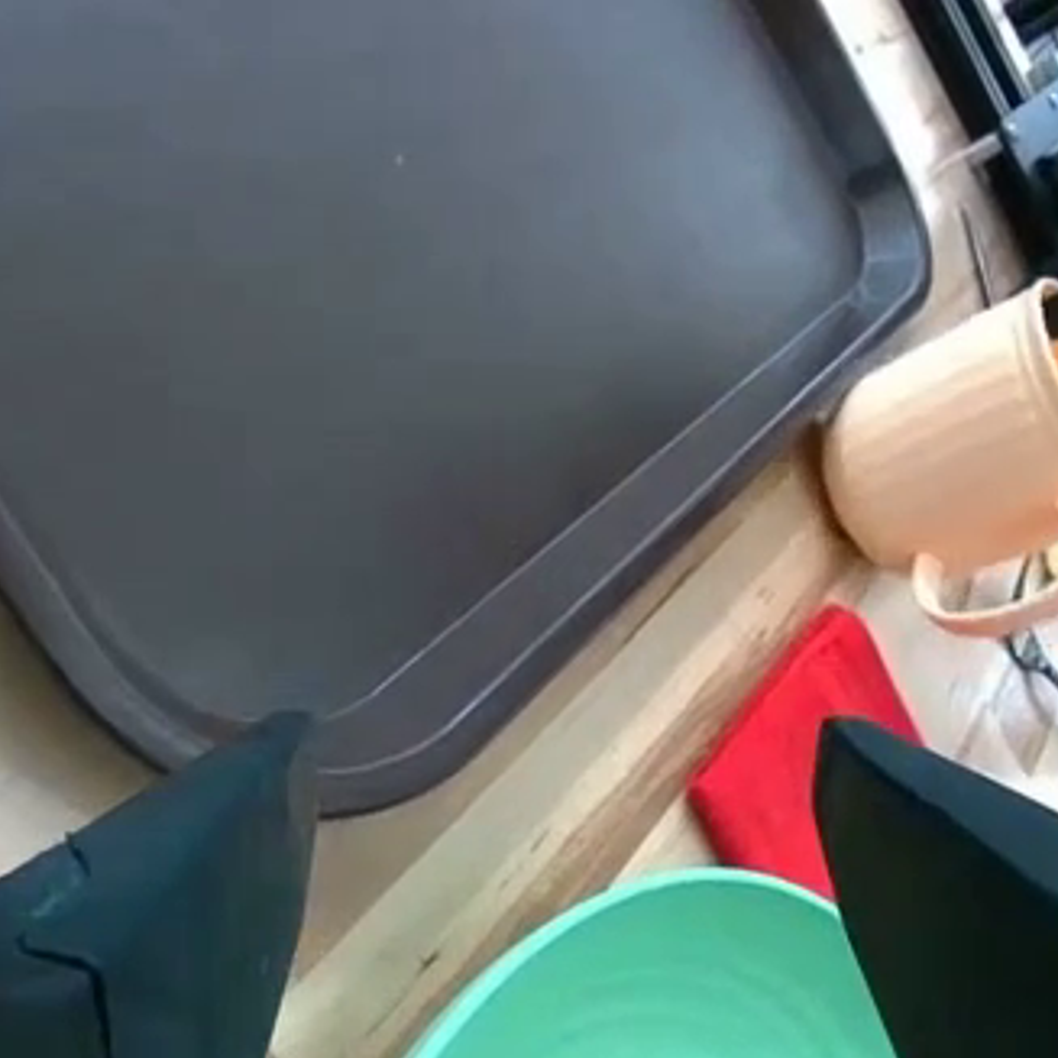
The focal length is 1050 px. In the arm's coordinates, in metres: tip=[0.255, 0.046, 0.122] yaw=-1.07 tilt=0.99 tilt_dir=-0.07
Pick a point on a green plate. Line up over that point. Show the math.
Green plate: pixel (668, 1033)
Going straight down, the gripper lands at: (116, 903)
Offset right in the picture ≈ 0.145 m
Offset up in the picture ≈ -0.020 m
Picture right, in the arm's axes = (cos(yaw), sin(yaw)) = (cos(-1.07), sin(-1.07)) = (0.480, -0.877)
Picture up, in the arm's axes = (-sin(yaw), cos(yaw)) = (0.877, 0.480)
Move = offset right × picture right + offset up × picture up = 0.145 × (0.480, -0.877) + (-0.020) × (0.877, 0.480) = (0.052, -0.137) m
Target = tip + move = (0.255, 0.046) + (0.052, -0.137) = (0.307, -0.091) m
Distance to move = √(0.052² + (-0.137)²) = 0.147 m
Lined up before moving (within 0.02 m)? 0.147 ≥ 0.02, so no
